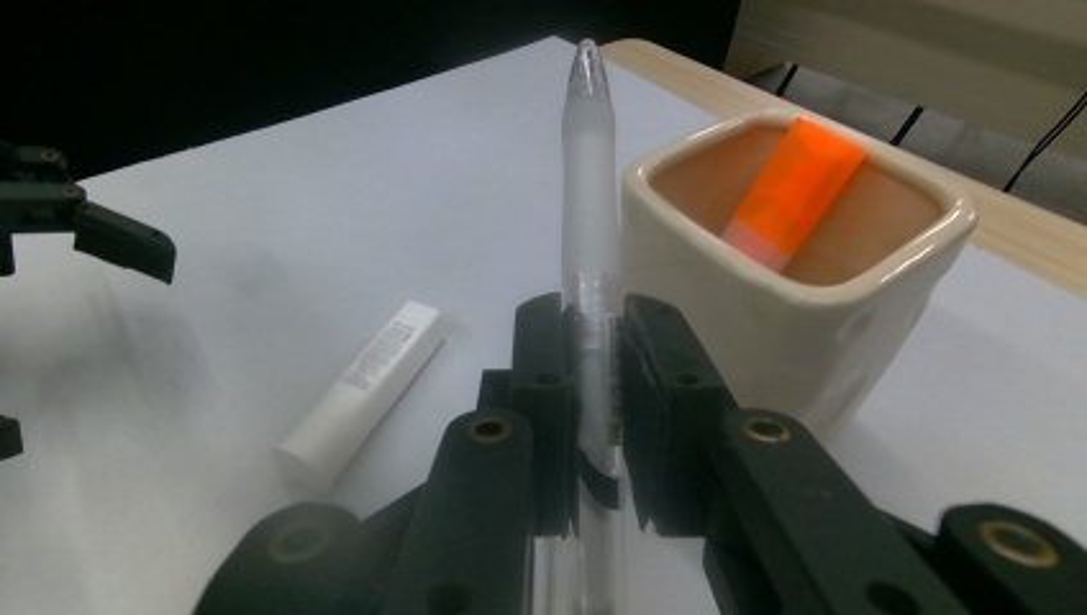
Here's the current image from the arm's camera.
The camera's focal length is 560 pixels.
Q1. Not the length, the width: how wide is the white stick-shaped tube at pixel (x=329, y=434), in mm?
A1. Approximately 23 millimetres.

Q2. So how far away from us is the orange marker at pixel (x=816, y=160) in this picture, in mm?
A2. Approximately 176 millimetres.

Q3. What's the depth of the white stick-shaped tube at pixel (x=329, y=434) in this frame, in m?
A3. Approximately 0.210 metres.

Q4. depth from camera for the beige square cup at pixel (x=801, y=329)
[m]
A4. Approximately 0.135 metres.

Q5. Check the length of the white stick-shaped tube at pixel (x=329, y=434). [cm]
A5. Approximately 8.9 centimetres.

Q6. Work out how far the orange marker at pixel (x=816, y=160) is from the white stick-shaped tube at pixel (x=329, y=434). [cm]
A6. Approximately 19.5 centimetres.

